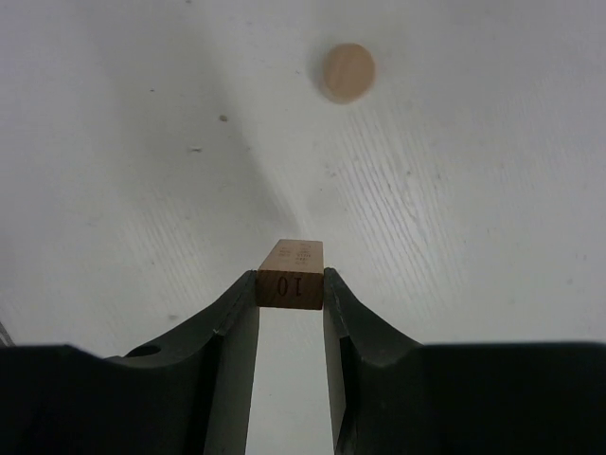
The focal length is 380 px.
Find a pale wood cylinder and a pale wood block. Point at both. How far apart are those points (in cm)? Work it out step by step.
Pale wood cylinder: at (349, 72), depth ≈ 20.8 cm
Pale wood block: at (291, 273), depth ≈ 13.3 cm
Difference in the image plane ≈ 10.8 cm
Depth difference = 20.8 − 13.3 = 7.5 cm
Straight-line distance = √(difference in the image plane² + depth difference²) = √(10.8² + 7.5²) = 13.1 cm
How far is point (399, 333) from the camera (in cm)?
8.4
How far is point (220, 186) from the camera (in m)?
0.249
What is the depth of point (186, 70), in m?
0.232
